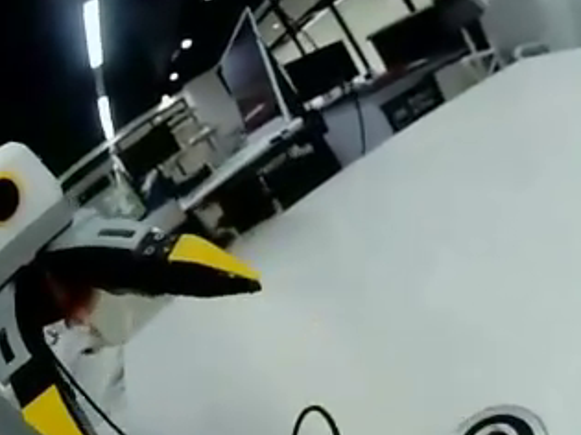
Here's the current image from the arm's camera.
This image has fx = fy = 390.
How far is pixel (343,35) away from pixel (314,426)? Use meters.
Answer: 4.114 meters.
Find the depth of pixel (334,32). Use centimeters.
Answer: 380.7 centimeters.
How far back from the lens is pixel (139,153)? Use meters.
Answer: 3.169 meters.
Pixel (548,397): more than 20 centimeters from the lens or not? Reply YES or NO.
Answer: NO.
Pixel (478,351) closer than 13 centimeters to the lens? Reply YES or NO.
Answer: NO.
